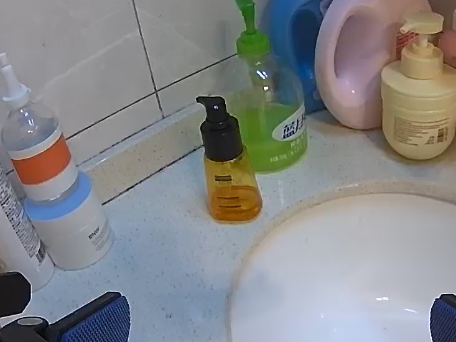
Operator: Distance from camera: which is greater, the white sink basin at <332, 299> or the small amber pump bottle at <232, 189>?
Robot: The white sink basin
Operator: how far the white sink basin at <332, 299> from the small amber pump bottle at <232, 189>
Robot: Roughly 7in
